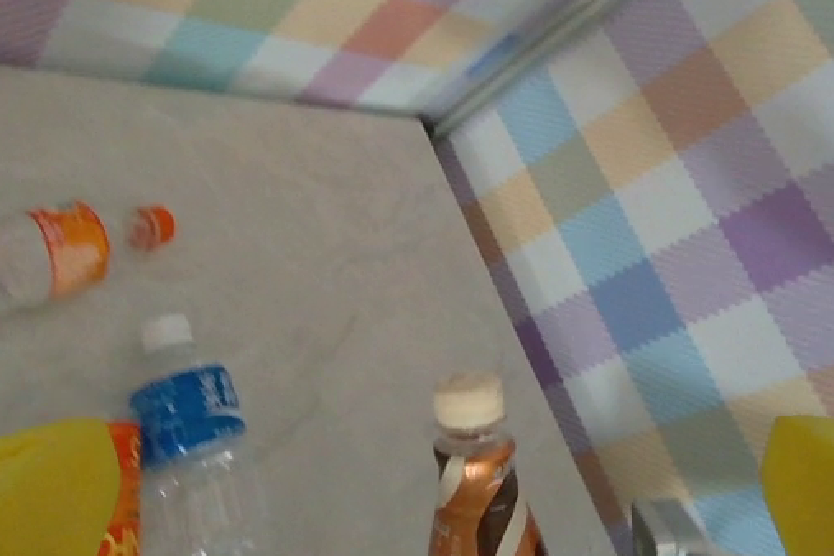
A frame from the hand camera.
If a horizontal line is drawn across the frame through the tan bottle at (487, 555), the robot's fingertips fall above it.
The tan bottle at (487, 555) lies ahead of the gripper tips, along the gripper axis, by 0.11 meters.
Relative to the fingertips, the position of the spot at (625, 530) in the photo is lower.
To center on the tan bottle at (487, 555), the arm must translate right.
